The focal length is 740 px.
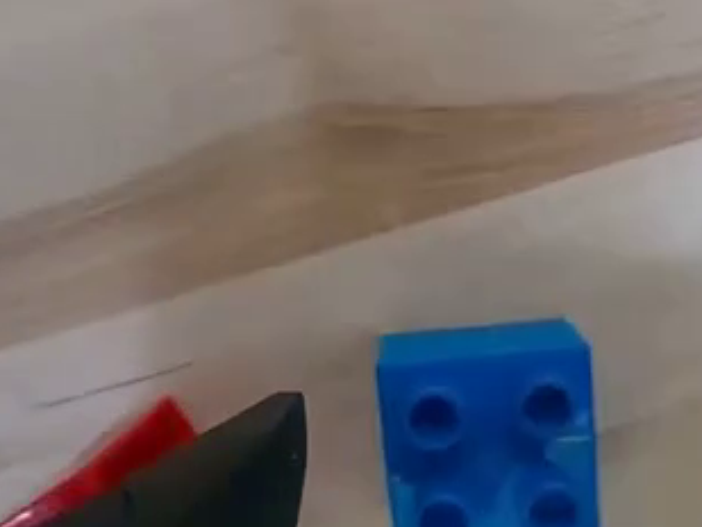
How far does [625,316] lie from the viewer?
122 millimetres

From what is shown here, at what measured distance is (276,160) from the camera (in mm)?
125

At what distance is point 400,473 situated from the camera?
106mm

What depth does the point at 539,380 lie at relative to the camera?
103mm

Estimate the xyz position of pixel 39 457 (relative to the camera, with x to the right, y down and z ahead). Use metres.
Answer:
(-0.054, 0.034, 0.135)

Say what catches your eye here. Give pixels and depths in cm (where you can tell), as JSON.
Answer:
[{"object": "small blue studded plastic cube", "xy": [487, 439], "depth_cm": 10.5}, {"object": "red brick", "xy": [96, 480]}]

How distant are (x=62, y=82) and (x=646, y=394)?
0.111 m

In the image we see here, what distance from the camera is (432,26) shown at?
0.120 m

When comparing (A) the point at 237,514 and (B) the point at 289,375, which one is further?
(B) the point at 289,375

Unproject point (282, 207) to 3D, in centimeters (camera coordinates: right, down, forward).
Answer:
(-1.1, -0.9, 12.6)

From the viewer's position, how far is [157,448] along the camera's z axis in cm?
12.4

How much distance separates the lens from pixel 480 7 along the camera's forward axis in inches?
4.70

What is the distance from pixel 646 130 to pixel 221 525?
9.0 centimetres

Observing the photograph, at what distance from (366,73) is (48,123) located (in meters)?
0.053

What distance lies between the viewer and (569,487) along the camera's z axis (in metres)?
0.104

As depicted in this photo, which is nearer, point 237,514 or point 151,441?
point 237,514

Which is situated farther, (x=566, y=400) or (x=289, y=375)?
(x=289, y=375)

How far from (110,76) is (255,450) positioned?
2.82 inches
